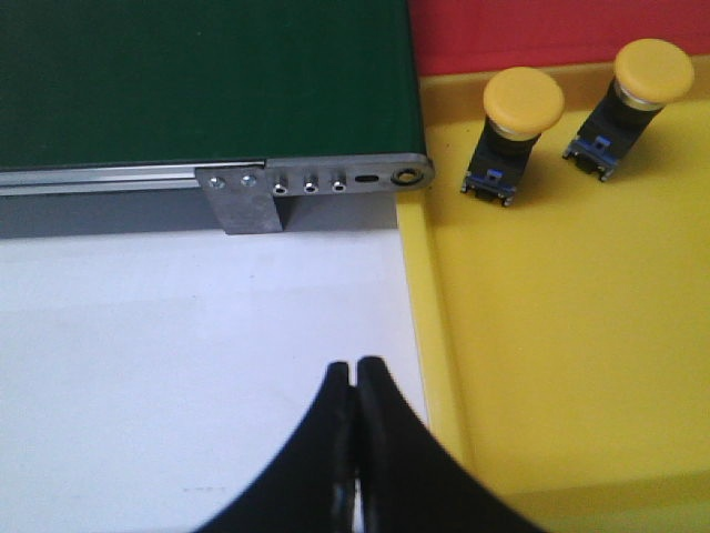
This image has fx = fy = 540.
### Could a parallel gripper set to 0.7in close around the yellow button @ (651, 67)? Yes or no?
no

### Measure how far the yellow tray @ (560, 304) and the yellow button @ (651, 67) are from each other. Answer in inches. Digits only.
5.0

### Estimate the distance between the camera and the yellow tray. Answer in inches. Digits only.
11.8

